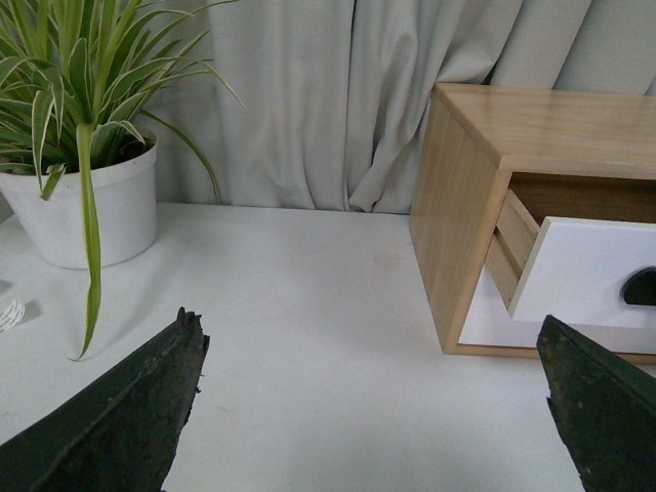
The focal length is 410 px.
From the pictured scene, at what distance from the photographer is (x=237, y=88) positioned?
546mm

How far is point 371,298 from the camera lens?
494 mm

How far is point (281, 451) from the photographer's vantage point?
12.85 inches

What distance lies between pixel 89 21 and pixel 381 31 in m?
0.306

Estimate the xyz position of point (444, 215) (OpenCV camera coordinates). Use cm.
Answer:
(12.7, -3.9, 44.7)

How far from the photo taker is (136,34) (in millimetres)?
435

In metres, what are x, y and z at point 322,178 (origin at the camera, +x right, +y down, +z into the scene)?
(-0.008, -0.113, 0.636)

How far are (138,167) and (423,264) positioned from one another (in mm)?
365

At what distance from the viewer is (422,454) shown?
1.089 ft

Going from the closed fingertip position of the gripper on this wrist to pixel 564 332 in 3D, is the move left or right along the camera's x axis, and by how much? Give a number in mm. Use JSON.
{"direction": "right", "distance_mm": 42}

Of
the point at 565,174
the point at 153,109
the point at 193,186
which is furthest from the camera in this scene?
the point at 193,186

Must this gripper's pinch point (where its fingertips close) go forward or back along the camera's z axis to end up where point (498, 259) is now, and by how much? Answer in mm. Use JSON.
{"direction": "forward", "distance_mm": 225}

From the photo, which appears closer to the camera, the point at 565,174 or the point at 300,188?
the point at 565,174

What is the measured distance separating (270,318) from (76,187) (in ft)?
0.806

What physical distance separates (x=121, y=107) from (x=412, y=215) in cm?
41.1

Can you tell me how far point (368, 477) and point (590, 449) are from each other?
0.885 ft

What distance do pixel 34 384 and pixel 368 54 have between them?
49.1cm

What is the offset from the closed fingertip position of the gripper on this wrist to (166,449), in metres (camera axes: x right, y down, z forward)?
(-0.043, 0.022, -0.019)

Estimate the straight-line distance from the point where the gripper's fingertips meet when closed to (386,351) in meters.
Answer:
0.337

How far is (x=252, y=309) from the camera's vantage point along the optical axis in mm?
465

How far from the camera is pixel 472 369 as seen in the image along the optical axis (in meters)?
0.408

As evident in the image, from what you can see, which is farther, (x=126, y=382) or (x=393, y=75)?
(x=393, y=75)

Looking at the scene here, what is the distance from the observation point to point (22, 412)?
33.8 centimetres

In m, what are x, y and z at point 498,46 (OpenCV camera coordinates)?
(0.212, -0.255, 0.503)

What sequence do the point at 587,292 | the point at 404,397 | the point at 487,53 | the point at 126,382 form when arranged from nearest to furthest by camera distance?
the point at 126,382 < the point at 587,292 < the point at 404,397 < the point at 487,53

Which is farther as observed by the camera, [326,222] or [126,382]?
[326,222]

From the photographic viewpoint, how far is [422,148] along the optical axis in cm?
57.4
